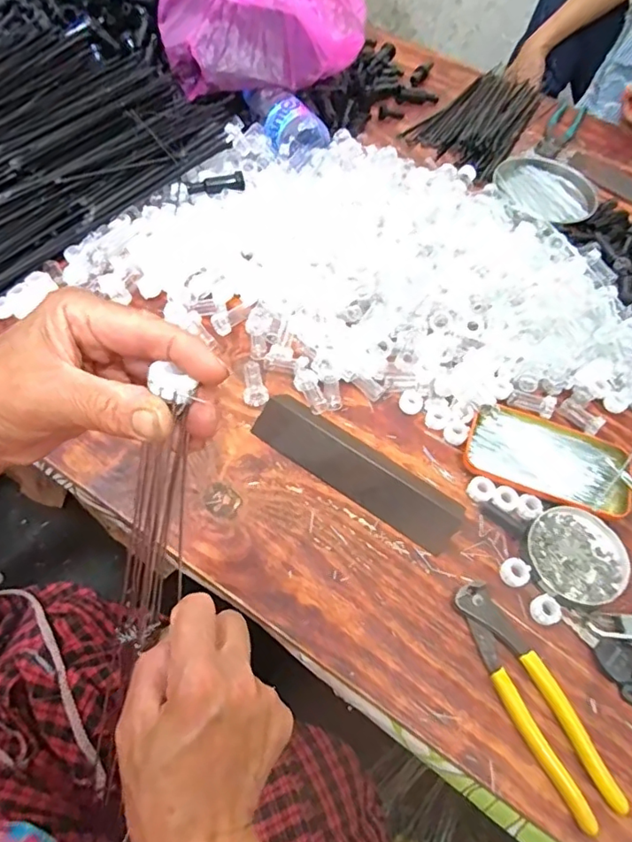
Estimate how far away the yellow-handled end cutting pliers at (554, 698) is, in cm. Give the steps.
Edge pixels: (472, 582), (615, 812)
True span across the view ≈ 19.5 cm
Apparent span = sqrt((615 - 472)^2 + (812 - 582)^2) = 271 px
Focal length ≈ 540 px
Depth = focal length * true span / apparent span = 540 * 19.5 / 271 = 38.9 cm
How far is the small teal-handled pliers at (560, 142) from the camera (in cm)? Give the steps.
Edge pixels: (568, 106), (541, 156)
True span across the view ≈ 8.5 cm
Apparent span = sqrt((568 - 541)^2 + (156 - 106)^2) = 57 px
Depth = focal length * true span / apparent span = 540 * 8.5 / 57 = 80.5 cm
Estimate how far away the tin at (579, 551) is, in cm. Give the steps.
Edge pixels: (528, 557), (629, 557)
True span across the view ≈ 8.3 cm
Apparent span = 629 - 528 = 101 px
Depth = focal length * true span / apparent span = 540 * 8.3 / 101 = 44.4 cm
